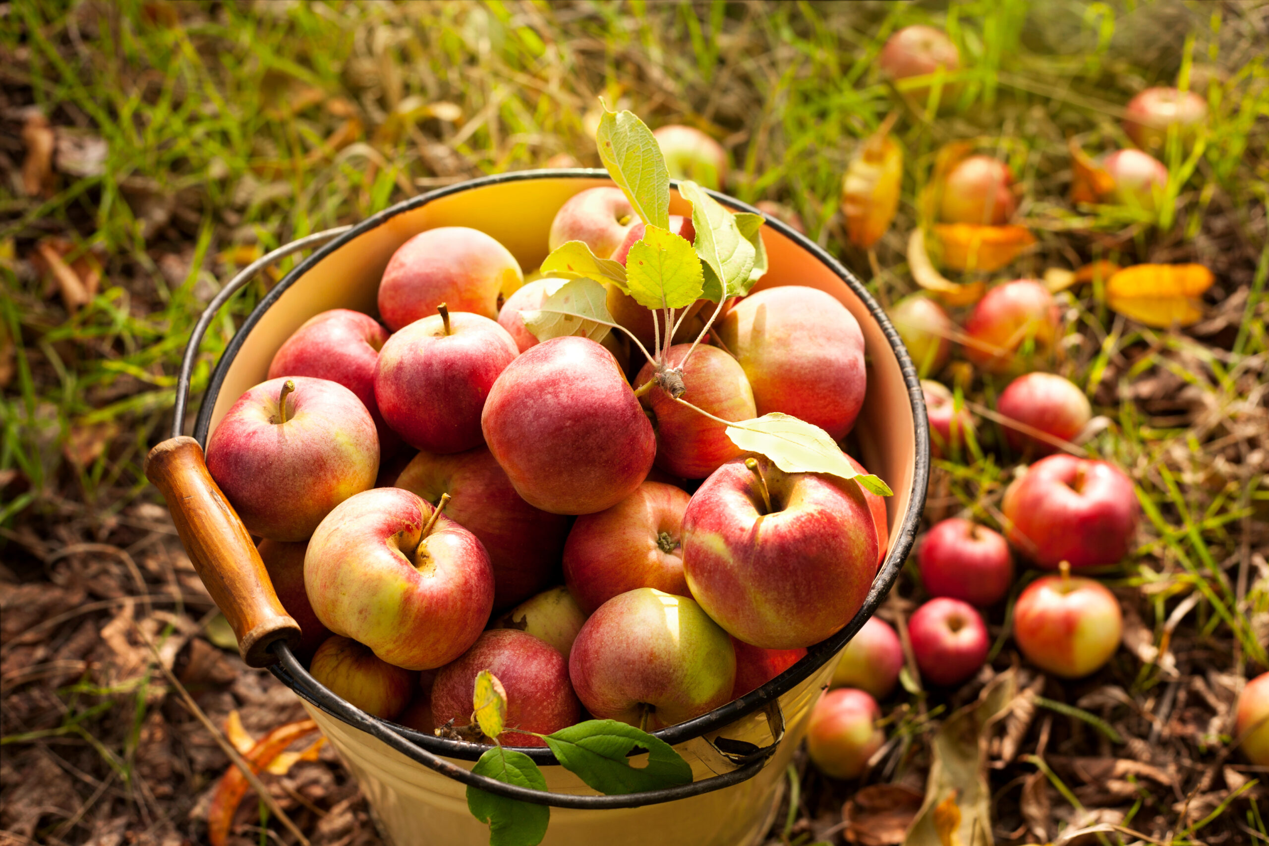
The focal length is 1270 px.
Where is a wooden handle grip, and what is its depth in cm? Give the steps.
Location: (220, 549)
Edge pixels: (164, 443), (275, 658)
Span in pixels = √((275 − 164)² + (658 − 443)²) = 242 px
Physical span ≈ 9.3 cm
Depth = focal length × physical span ÷ span in pixels = 1270 × 9.3 ÷ 242 = 48.8 cm
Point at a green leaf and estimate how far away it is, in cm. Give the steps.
Location: (798, 448)
Edge pixels: (732, 424), (892, 491)
Span in pixels = √((892 − 732)² + (491 − 424)²) = 173 px
Physical span ≈ 6.6 cm
Depth = focal length × physical span ÷ span in pixels = 1270 × 6.6 ÷ 173 = 48.5 cm
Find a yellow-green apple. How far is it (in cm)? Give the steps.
Location: (779, 552)
Edge pixels: (685, 511), (866, 590)
Span in pixels = √((866 − 685)² + (590 − 511)²) = 197 px
Physical span ≈ 7.3 cm
Depth = focal length × physical span ÷ span in pixels = 1270 × 7.3 ÷ 197 = 47.1 cm
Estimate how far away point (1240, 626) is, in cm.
71.7
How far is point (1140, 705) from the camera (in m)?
0.71
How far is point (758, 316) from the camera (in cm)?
56.5
